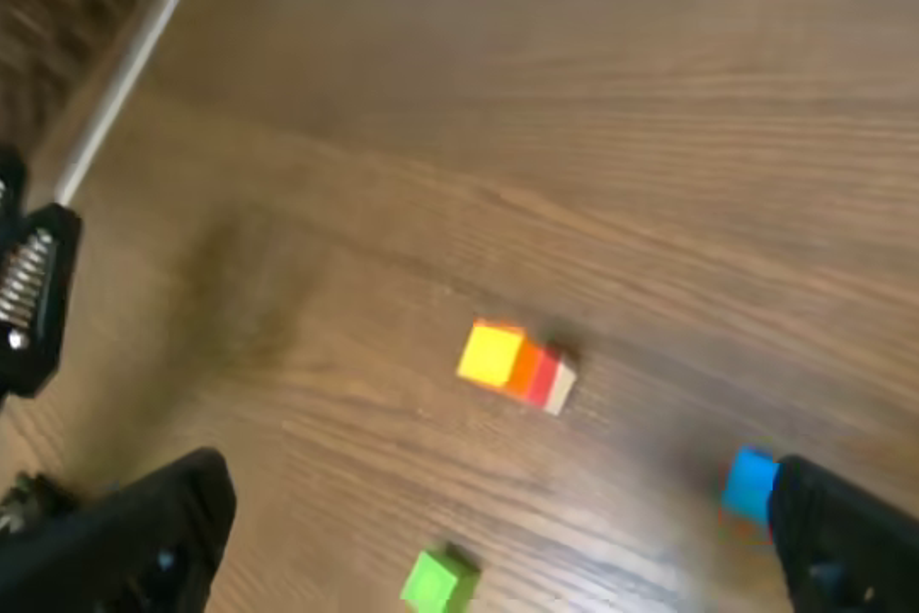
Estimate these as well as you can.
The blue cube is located 7 inches from the end effector's fingertips.
